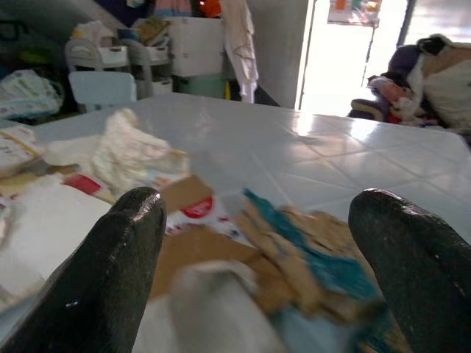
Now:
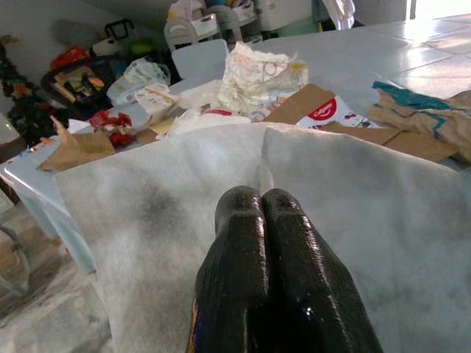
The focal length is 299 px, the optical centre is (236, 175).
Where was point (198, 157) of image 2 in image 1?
out of view
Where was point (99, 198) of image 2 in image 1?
out of view
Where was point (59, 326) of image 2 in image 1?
out of view
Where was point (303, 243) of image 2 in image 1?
on the gripper
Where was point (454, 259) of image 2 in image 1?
out of view
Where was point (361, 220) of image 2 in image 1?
out of view
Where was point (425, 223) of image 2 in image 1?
out of view
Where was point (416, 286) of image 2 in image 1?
out of view
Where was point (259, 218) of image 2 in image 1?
out of view
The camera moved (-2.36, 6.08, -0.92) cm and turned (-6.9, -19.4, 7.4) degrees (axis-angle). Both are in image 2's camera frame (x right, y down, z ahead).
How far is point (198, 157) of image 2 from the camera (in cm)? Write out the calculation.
In image 1: out of view, so can't triangulate
Estimated depth ≈ 12.0 cm
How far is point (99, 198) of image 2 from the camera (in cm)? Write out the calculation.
In image 1: out of view, so can't triangulate
Estimated depth ≈ 10.5 cm
